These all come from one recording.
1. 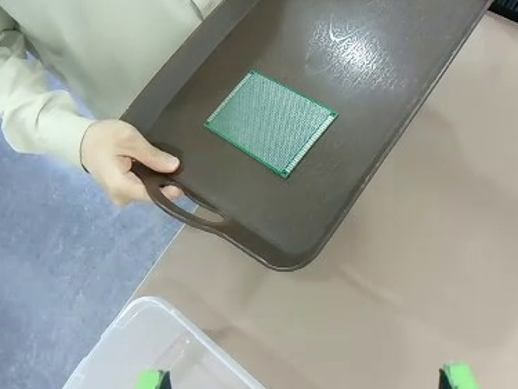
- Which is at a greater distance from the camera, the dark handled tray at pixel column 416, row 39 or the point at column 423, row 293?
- the point at column 423, row 293
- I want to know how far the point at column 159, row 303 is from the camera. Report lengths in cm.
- 54.1 cm
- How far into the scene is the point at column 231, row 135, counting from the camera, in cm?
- 51.2 cm
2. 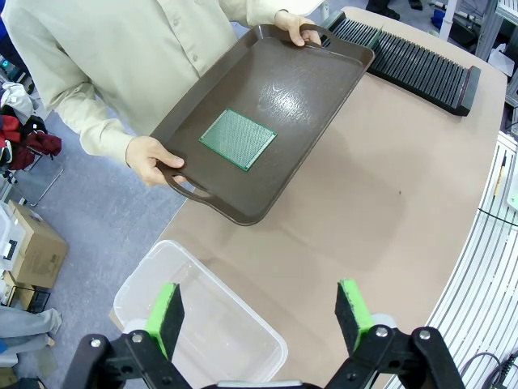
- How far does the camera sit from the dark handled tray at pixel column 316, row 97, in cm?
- 49.3 cm
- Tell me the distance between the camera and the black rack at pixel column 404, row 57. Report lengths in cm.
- 67.4 cm
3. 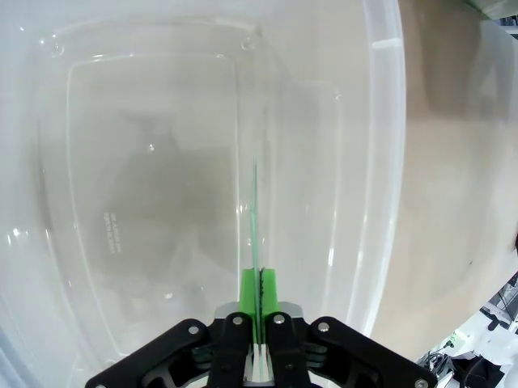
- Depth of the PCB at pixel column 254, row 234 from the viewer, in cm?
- 21.8 cm
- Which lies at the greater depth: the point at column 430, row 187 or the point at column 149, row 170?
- the point at column 430, row 187
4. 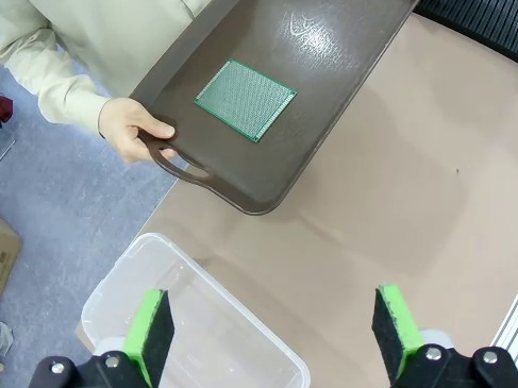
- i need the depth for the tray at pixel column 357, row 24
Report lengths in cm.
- 47.6 cm
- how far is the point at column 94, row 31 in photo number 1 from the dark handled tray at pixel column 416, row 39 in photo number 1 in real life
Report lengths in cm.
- 36.5 cm
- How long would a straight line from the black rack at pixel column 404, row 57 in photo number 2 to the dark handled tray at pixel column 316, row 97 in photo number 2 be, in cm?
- 40.8 cm
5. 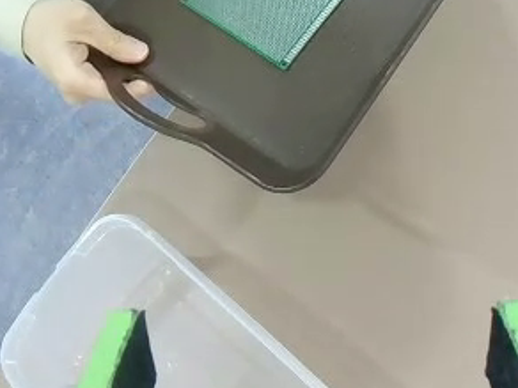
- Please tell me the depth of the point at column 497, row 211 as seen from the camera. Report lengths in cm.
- 56.2 cm
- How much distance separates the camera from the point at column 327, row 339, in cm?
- 58.3 cm
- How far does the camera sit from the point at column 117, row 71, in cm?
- 51.2 cm
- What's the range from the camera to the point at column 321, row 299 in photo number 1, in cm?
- 59.3 cm
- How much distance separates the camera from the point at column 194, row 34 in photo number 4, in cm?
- 53.4 cm
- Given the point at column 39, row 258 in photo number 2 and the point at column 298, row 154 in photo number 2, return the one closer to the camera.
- the point at column 298, row 154 in photo number 2
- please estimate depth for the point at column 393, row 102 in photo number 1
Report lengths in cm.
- 46.1 cm
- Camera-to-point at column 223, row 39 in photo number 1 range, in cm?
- 57.5 cm
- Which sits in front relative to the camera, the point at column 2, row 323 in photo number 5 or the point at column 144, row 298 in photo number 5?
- the point at column 144, row 298 in photo number 5
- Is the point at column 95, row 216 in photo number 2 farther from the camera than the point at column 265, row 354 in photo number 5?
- yes
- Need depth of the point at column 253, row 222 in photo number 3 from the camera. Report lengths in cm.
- 21.4 cm
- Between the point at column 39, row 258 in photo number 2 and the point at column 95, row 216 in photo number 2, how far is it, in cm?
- 49.4 cm
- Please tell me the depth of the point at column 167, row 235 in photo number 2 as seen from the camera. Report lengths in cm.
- 66.0 cm
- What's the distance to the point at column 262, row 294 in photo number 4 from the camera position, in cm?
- 58.6 cm
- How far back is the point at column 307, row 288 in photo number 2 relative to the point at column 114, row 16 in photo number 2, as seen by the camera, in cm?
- 15.8 cm
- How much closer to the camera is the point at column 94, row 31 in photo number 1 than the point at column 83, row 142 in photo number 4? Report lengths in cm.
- 132.4 cm
